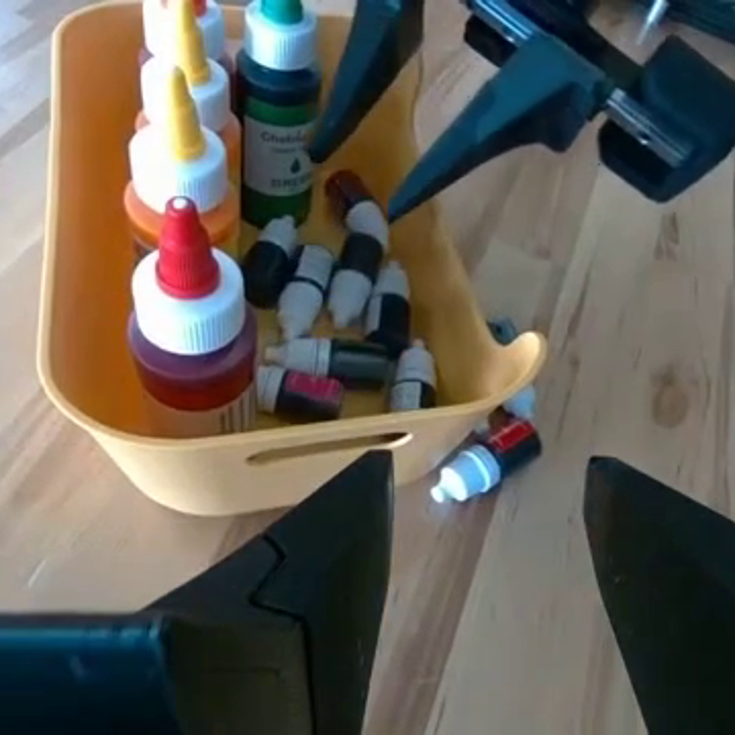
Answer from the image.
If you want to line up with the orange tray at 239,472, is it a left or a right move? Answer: Left, I think.
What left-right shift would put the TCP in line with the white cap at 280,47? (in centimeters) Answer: Roughly 6.9 centimeters left.
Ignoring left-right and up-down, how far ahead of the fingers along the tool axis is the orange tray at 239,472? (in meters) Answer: Roughly 0.069 meters ahead of the tips.
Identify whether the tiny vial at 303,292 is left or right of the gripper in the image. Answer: That's left.
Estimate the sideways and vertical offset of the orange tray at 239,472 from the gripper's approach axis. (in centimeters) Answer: It's 6.7 centimeters left and 3.5 centimeters down.
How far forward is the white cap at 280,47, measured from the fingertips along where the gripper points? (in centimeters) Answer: Around 16.9 centimeters forward.
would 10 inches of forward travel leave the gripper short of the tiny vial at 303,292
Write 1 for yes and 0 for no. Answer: 0
